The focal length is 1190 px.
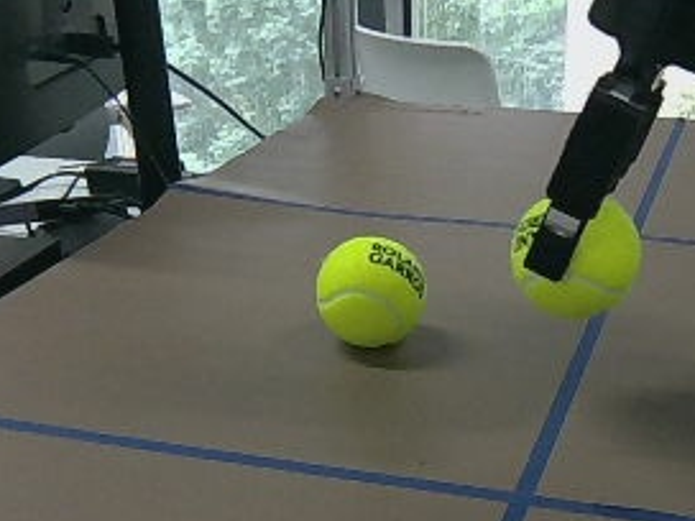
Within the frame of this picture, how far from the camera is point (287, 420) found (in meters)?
0.656

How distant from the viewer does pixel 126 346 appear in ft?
2.486

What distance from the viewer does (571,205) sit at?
578mm

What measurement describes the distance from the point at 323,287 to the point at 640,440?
22.0 centimetres

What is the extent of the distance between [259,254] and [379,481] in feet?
1.123

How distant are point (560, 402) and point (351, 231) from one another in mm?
326

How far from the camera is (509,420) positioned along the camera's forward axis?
644 mm

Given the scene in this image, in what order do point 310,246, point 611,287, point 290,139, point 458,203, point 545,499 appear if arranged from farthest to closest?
point 290,139
point 458,203
point 310,246
point 611,287
point 545,499

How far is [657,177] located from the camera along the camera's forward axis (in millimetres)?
1066

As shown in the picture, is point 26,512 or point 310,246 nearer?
point 26,512

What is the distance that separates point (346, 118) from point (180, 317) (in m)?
0.542

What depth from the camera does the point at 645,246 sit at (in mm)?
894

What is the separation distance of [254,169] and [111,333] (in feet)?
1.212

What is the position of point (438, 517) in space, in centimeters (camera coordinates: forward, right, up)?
(55.8, 4.3, -12.2)

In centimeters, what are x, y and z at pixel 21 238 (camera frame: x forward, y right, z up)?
(107.2, -28.2, 1.8)

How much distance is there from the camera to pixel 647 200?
100.2 cm

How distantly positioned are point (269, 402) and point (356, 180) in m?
0.434

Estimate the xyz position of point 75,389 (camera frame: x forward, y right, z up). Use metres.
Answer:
(0.702, -0.156, -0.075)

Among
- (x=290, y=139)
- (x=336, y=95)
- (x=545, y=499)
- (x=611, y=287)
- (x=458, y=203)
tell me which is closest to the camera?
(x=545, y=499)

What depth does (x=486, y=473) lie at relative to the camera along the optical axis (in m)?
0.590

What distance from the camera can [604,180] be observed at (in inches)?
22.37

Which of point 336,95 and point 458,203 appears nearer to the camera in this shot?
point 458,203
